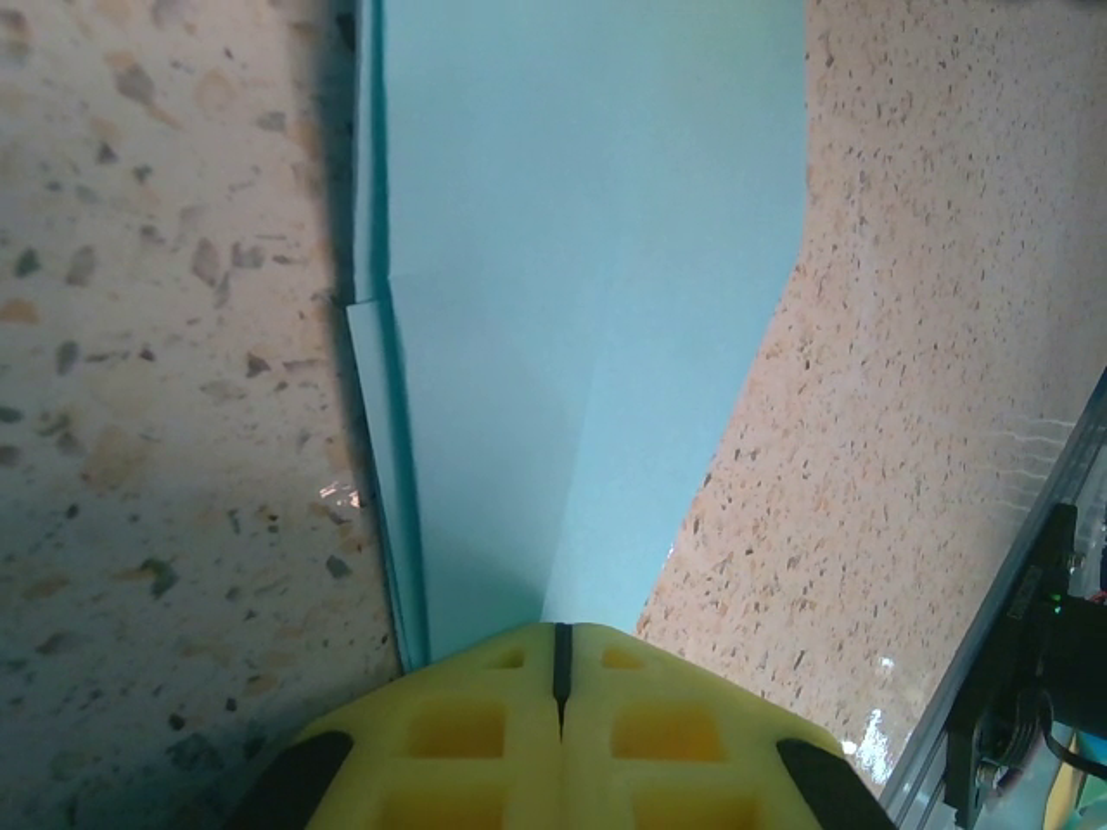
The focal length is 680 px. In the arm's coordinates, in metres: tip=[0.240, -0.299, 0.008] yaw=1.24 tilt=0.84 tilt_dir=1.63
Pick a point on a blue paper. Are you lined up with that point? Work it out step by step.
Blue paper: at (597, 154)
Going straight down, the gripper lands at: (545, 651)
Error right in the picture ≈ 0.008 m
Error up in the picture ≈ 0.068 m
Picture right, in the arm's axes = (cos(yaw), sin(yaw)) = (cos(1.24), sin(1.24)) = (0.325, 0.946)
Picture up, in the arm's axes = (-sin(yaw), cos(yaw)) = (-0.946, 0.325)
Move = error right × picture right + error up × picture up = 0.008 × (0.325, 0.946) + 0.068 × (-0.946, 0.325) = (-0.062, 0.030) m
Target = tip + move = (0.240, -0.299) + (-0.062, 0.030) = (0.178, -0.269) m
Length of the move = √((-0.062)² + 0.030²) = 0.069 m
Lined up (within 0.02 m)? 0.069 ≥ 0.02, so no
